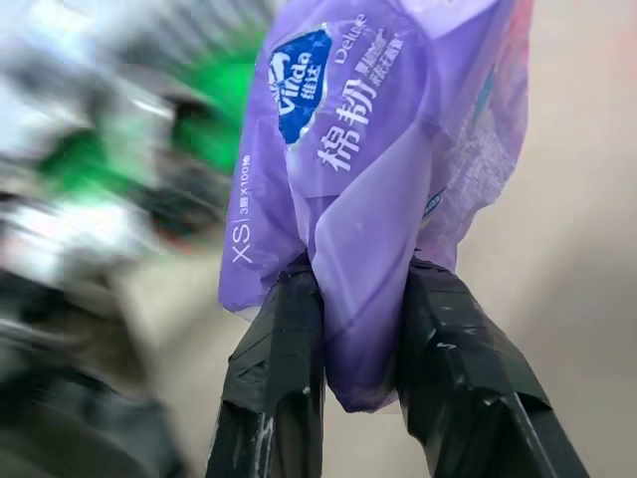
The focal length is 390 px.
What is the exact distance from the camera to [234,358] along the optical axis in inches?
2.40

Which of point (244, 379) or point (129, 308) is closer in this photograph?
point (244, 379)

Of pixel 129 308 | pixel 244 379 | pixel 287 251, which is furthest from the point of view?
pixel 129 308

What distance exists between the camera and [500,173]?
12.7 cm

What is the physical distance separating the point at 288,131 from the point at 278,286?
0.03 m

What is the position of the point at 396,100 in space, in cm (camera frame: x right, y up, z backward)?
(1.5, 2.5, -7.0)

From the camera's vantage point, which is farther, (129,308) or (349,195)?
(129,308)

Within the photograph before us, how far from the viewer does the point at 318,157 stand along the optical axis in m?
0.07

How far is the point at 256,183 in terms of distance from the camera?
0.313 ft

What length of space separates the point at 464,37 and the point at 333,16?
0.03m

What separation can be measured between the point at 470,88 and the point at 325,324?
0.05m

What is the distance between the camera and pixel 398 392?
0.238 ft

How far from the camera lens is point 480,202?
0.12 meters

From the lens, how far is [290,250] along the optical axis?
3.52 inches

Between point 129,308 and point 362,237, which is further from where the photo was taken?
point 129,308

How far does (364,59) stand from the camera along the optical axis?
0.07 metres

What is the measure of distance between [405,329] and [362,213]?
2.2 centimetres

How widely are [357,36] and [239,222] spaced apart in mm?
49

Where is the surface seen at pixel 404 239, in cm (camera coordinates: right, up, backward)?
(1.6, 0.0, -6.7)

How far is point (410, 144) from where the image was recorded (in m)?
0.07

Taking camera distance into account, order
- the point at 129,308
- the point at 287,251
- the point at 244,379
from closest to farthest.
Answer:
the point at 244,379 → the point at 287,251 → the point at 129,308

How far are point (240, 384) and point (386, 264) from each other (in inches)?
1.19

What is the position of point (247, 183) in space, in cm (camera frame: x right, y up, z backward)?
(-1.6, 1.4, -9.7)
